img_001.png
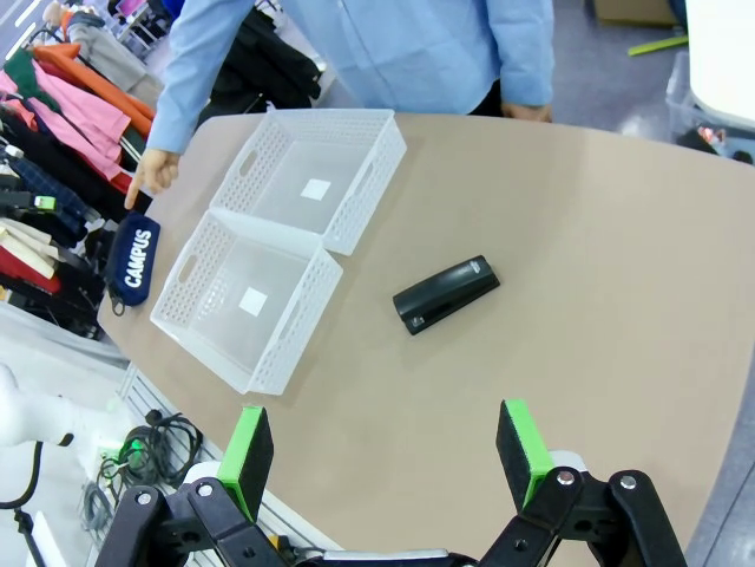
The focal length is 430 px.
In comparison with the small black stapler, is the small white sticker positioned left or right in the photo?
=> left
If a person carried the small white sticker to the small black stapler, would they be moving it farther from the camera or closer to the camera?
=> closer
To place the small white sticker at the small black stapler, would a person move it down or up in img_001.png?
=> down
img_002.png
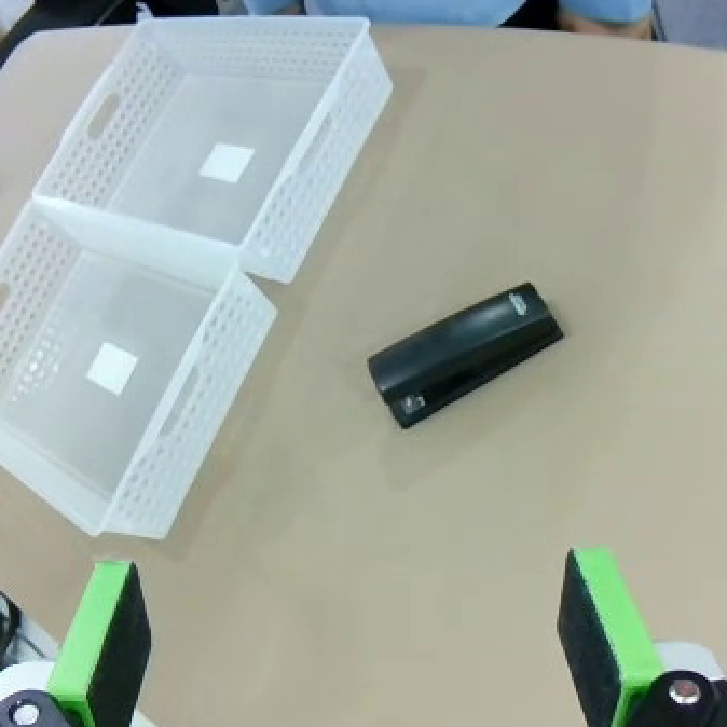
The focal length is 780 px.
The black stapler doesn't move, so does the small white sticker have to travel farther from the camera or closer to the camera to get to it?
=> closer
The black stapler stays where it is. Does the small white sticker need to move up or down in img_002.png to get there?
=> down
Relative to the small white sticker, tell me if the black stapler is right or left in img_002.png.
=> right
